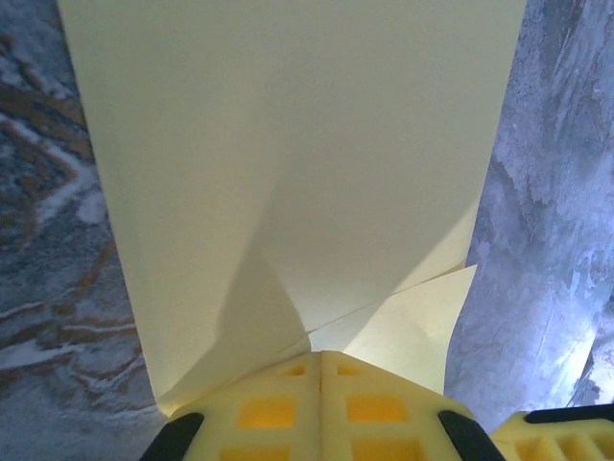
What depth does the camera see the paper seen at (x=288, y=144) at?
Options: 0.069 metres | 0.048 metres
0.069 metres
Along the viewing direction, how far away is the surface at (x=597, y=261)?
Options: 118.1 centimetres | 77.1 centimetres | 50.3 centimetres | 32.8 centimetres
32.8 centimetres
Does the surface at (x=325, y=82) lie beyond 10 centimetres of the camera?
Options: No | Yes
No
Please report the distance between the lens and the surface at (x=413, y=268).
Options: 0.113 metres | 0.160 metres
0.113 metres
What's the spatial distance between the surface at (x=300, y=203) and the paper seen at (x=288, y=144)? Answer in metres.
0.012 metres.
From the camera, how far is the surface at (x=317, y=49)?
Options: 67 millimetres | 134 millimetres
67 millimetres
